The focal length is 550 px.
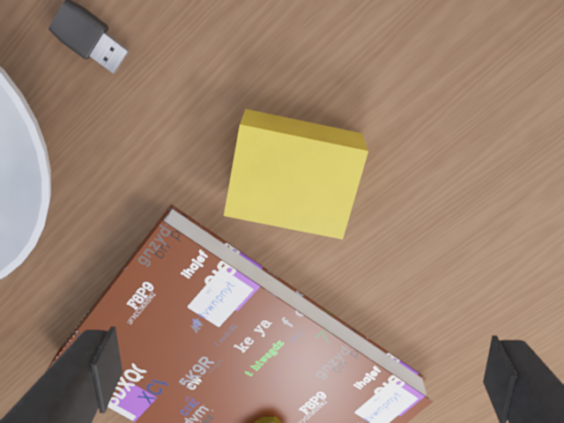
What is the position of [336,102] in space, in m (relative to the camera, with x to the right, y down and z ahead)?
(0.024, -0.048, 0.245)

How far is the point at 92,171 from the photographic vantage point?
0.865 ft

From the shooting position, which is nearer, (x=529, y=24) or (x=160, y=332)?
(x=529, y=24)

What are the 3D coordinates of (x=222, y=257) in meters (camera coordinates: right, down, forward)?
(-0.029, 0.022, 0.267)

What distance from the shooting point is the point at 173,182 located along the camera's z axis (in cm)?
26.5

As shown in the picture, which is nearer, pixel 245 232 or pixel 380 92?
pixel 380 92

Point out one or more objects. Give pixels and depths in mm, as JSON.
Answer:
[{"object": "book", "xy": [237, 342], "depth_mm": 283}, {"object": "plug", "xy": [87, 35], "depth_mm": 229}, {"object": "block", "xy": [295, 174], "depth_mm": 235}]

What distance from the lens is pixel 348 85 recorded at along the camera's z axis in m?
0.241

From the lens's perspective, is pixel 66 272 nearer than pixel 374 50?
No

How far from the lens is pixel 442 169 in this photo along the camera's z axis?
257 mm

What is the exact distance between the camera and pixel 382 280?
28.5 cm

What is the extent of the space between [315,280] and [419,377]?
0.284ft

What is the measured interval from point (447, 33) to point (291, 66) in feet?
0.218

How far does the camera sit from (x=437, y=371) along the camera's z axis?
310 millimetres

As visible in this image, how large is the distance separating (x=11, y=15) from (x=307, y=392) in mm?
230

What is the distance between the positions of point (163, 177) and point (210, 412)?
13.5 centimetres

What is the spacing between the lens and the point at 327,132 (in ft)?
0.791

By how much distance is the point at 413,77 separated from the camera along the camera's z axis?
0.783ft
